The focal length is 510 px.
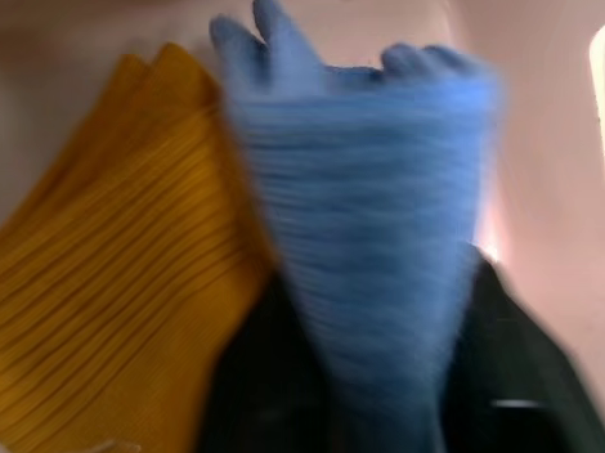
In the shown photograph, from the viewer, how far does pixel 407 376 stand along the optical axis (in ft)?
0.20

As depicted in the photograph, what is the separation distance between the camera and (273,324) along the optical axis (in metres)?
0.06

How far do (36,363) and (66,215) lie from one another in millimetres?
29

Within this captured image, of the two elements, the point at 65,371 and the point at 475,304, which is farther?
the point at 65,371

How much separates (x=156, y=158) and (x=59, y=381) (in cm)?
4.8

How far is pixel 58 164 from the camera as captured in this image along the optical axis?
0.11 metres

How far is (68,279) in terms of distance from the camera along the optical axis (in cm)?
10.2

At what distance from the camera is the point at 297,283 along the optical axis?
6.1 centimetres

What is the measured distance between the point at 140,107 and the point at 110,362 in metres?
0.06

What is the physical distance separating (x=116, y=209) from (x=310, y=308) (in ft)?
0.20

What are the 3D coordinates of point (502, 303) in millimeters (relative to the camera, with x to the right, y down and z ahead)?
(25, 10, 62)

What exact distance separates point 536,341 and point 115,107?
4.00 inches

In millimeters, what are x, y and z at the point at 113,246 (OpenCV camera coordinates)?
(-39, 4, 106)

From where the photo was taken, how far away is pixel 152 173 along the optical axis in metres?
0.11

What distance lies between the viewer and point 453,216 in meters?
0.06

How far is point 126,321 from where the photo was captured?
0.11 metres

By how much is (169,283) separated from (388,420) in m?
0.06

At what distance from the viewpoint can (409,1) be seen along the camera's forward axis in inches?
7.51

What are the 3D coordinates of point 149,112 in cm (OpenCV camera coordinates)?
(-3.6, -2.7, 11.8)

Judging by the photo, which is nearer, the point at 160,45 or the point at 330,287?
the point at 330,287

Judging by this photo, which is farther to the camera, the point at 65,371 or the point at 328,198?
the point at 65,371
